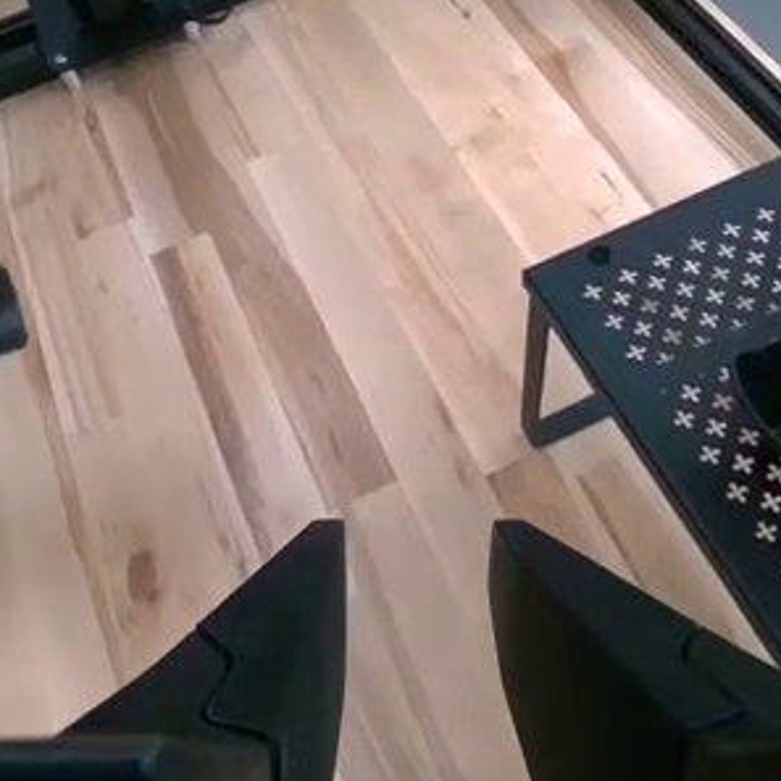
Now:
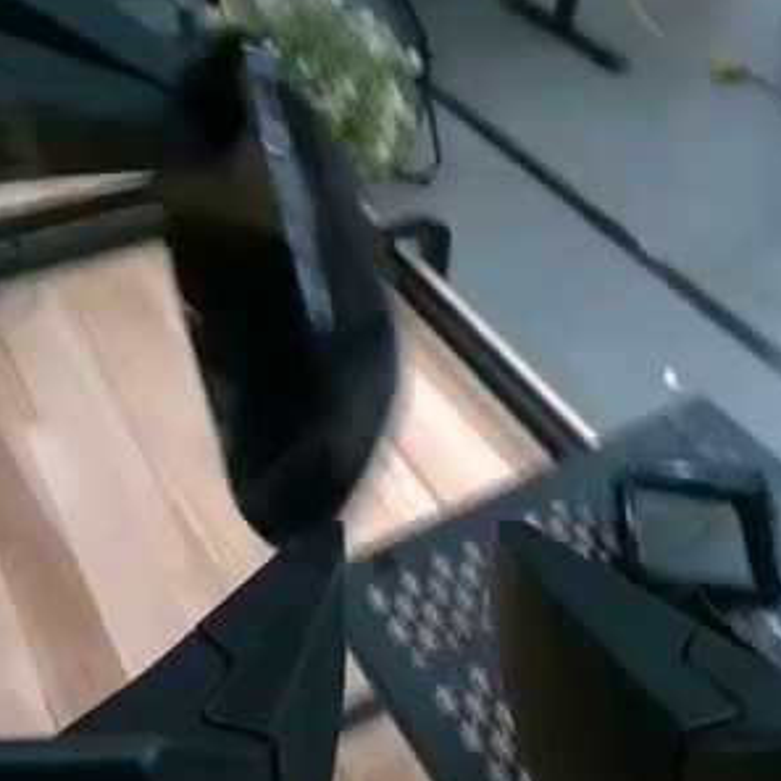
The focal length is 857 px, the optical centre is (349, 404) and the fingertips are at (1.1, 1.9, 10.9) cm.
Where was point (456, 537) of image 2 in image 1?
[678, 236]
